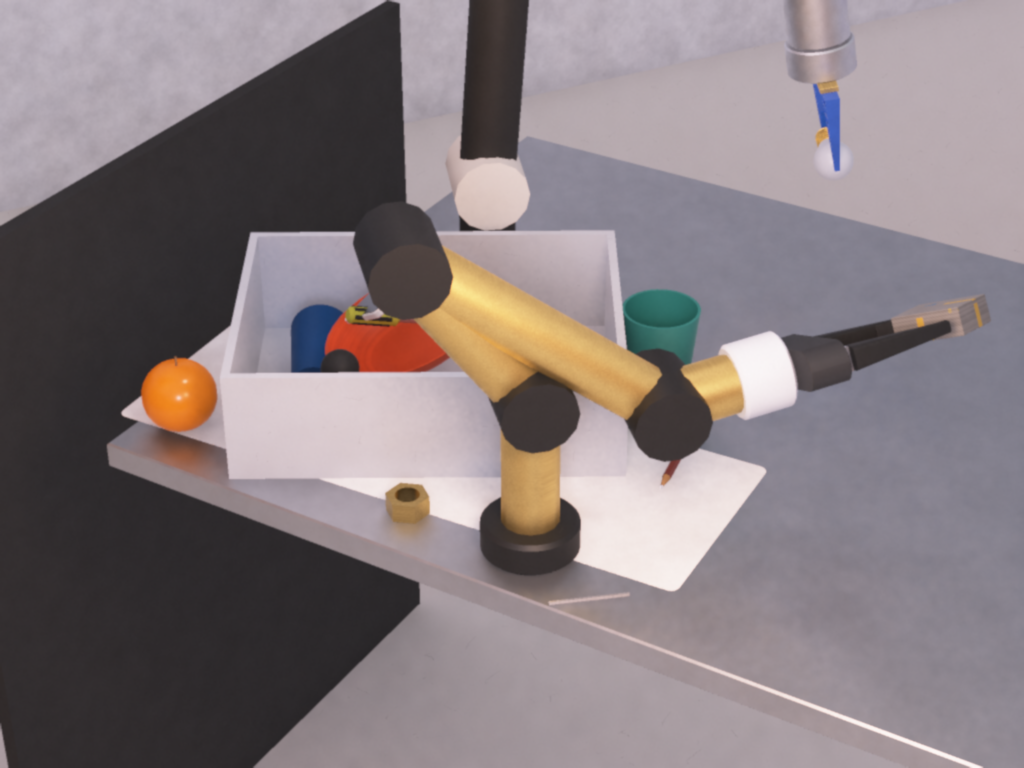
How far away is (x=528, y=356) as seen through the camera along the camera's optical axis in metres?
1.812

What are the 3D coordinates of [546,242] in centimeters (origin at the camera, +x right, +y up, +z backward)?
(3.8, 15.6, -225.6)

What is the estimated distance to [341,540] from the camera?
2.001 metres

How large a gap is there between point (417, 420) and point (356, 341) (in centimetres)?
19.1

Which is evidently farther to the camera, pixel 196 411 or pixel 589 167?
pixel 589 167

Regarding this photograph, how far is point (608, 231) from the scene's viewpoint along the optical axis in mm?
2257

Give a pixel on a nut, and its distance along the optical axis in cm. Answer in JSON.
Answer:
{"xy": [407, 503], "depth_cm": 199.7}

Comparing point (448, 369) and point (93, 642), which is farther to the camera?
point (93, 642)

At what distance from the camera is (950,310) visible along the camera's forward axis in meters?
1.900

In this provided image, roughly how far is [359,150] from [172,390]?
766mm

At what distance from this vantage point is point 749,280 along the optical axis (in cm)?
240.7

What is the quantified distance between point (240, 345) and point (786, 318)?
636 mm

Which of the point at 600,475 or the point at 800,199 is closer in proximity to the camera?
the point at 600,475

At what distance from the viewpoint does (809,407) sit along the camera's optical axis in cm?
217.7

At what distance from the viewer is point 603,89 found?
196.52 inches

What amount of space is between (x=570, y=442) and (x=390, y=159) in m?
0.914

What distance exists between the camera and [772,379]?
187.3cm

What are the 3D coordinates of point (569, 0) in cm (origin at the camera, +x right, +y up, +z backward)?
(13.7, 91.2, -488.0)

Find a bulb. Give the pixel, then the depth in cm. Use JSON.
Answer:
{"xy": [827, 160], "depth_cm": 234.1}
